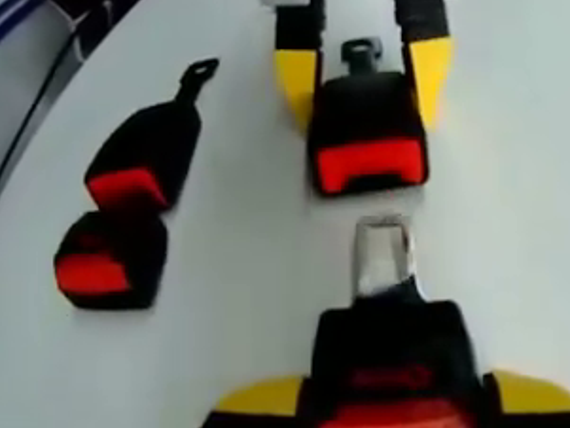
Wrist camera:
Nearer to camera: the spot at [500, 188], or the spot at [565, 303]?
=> the spot at [565, 303]
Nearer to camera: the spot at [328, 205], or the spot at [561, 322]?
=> the spot at [561, 322]
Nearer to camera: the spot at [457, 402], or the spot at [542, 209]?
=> the spot at [457, 402]
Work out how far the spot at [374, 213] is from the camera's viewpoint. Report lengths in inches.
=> 6.7 inches
